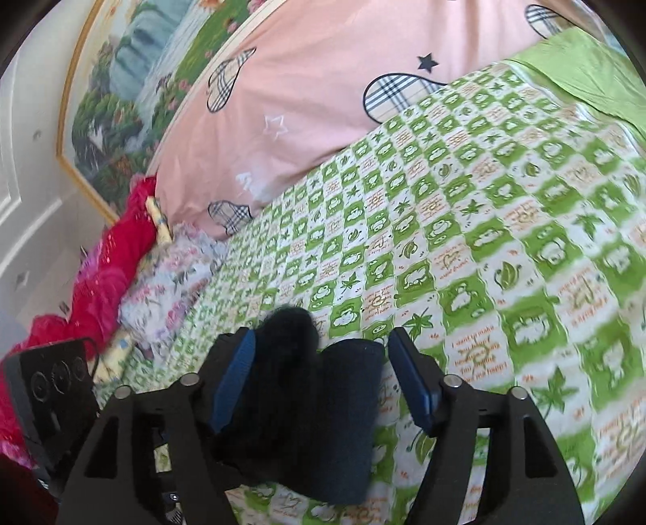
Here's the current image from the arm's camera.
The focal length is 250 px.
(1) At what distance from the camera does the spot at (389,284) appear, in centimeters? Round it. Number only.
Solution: 24
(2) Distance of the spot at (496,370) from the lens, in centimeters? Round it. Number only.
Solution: 11
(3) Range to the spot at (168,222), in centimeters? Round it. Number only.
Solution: 75
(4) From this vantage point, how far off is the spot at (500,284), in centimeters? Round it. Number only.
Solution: 14
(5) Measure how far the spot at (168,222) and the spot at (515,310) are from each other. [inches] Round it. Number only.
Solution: 37
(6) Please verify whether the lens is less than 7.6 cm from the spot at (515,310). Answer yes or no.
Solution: No.
